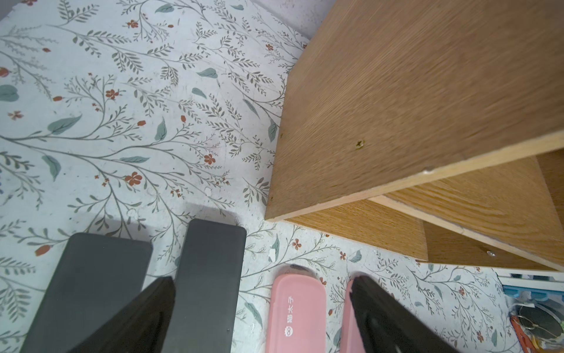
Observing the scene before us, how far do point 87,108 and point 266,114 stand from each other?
0.225 meters

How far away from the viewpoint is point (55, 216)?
0.191 meters

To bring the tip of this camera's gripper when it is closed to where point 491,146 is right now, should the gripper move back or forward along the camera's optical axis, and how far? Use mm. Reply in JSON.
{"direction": "back", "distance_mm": 20}

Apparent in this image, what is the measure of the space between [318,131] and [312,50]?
148 millimetres

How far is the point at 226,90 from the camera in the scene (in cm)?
30.6

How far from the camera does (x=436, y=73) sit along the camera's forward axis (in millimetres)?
103

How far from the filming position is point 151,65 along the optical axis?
27.1cm

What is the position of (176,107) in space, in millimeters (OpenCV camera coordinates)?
(-124, -85, 268)

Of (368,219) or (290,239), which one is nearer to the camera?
(290,239)

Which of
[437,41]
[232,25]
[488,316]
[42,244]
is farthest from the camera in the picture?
[488,316]

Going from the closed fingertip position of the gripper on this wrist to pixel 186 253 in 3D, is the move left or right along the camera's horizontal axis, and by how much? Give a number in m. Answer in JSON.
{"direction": "left", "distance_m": 0.084}

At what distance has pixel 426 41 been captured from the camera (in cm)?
11.3

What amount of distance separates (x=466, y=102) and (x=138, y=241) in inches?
9.92

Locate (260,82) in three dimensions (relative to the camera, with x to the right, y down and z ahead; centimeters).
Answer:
(-1.4, -14.7, 33.6)

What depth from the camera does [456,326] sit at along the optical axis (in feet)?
1.152

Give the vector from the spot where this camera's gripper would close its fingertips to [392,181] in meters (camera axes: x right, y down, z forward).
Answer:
(0.069, -0.047, 0.014)

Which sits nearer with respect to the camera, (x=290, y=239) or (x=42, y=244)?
(x=42, y=244)

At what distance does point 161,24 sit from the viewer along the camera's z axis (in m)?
0.295

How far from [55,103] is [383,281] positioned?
1.611ft

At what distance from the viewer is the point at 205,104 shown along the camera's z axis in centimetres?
28.6

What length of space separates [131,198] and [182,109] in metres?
0.124

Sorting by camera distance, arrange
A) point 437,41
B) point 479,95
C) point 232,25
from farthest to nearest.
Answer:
1. point 232,25
2. point 437,41
3. point 479,95

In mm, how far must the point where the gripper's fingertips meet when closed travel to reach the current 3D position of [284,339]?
187

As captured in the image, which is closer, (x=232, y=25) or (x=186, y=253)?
(x=186, y=253)

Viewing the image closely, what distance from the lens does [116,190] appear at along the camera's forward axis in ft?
0.709

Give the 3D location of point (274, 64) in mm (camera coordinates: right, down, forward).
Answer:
(11, -189, 361)

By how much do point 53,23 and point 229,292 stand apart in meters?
0.364
